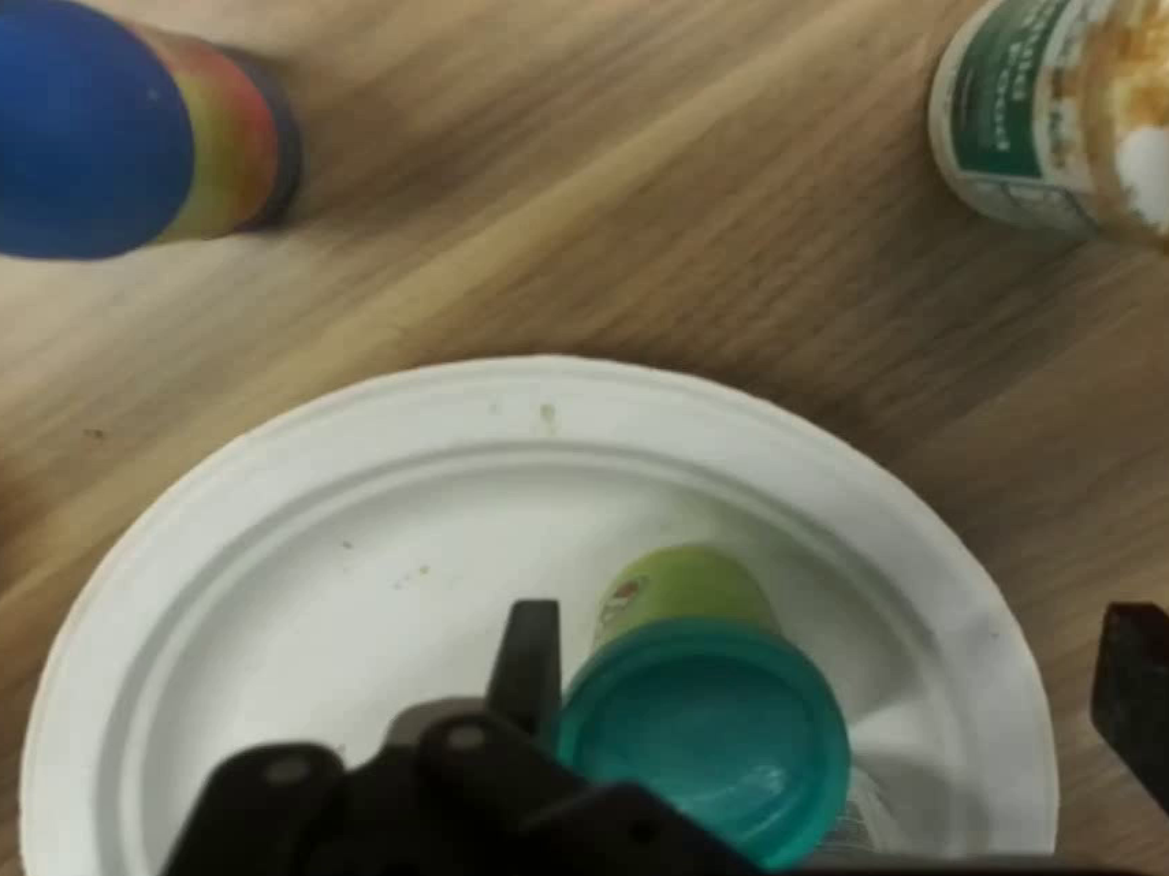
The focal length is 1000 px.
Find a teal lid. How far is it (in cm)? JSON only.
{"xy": [702, 719], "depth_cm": 15.6}
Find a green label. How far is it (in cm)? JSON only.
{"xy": [1012, 38], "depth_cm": 15.0}
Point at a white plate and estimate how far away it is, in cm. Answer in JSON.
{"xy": [289, 610], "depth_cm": 21.2}
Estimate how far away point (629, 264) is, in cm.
19.4
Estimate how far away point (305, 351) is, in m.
0.20
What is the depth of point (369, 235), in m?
0.19
